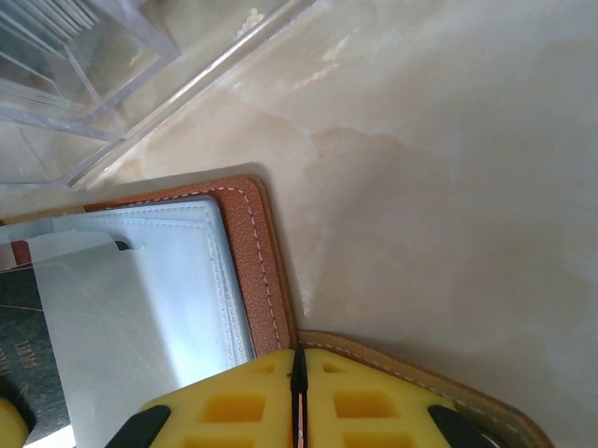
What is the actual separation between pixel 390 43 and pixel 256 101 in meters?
0.030

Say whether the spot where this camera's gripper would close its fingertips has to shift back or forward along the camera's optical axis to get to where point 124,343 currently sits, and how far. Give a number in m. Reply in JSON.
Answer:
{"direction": "forward", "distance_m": 0.019}

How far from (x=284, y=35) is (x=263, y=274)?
0.174ft

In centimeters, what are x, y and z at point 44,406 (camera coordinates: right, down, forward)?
(-8.4, 5.9, 12.0)

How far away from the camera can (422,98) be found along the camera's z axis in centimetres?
6.8

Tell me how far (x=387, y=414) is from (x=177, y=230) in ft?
0.211

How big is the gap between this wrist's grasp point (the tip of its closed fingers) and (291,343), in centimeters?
0.8

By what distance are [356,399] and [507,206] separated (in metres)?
0.046

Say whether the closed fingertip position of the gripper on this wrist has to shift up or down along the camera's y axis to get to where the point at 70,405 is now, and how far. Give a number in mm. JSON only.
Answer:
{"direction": "down", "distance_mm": 23}

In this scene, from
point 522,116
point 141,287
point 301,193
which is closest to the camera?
point 522,116

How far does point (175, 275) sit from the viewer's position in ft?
0.329

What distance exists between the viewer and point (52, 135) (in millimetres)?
111

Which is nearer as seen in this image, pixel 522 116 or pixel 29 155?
pixel 522 116

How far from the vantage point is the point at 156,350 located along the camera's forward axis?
111 millimetres

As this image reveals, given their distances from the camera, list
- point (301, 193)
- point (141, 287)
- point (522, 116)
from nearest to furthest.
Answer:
1. point (522, 116)
2. point (301, 193)
3. point (141, 287)

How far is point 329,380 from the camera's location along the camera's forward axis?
2.84 inches

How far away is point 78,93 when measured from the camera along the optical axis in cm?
10.2

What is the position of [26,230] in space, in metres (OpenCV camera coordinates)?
(-0.085, 0.001, 0.114)

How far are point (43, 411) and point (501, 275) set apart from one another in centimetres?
14.3

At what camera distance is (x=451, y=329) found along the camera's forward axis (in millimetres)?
77

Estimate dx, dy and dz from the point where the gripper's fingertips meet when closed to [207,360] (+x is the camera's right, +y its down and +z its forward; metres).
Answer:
(-0.026, 0.002, 0.010)

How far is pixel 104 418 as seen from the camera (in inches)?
4.65

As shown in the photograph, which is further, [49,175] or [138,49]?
[49,175]

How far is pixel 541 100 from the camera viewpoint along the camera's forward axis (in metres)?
0.060

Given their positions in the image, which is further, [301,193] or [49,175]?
[49,175]

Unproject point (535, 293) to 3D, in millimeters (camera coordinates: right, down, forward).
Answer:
(45, 12, 69)

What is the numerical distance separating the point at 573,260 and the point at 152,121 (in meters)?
0.097
